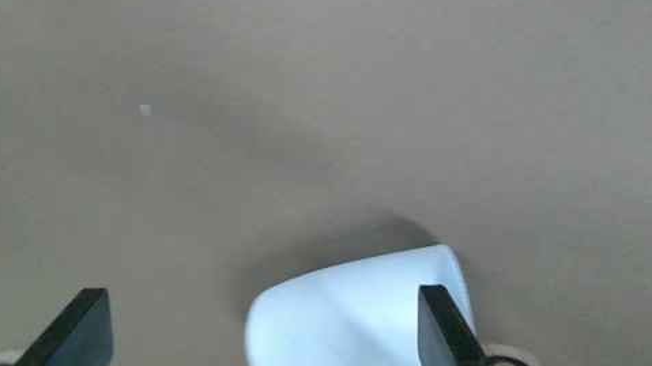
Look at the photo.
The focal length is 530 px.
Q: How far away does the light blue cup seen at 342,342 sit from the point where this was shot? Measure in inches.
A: The light blue cup seen at 342,342 sits 11.5 inches from the camera.
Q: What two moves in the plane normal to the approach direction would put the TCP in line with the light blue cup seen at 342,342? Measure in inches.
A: Lining the jaws up with the light blue cup seen at 342,342 requires a translation of 1.3 inches right and 2.8 inches down.
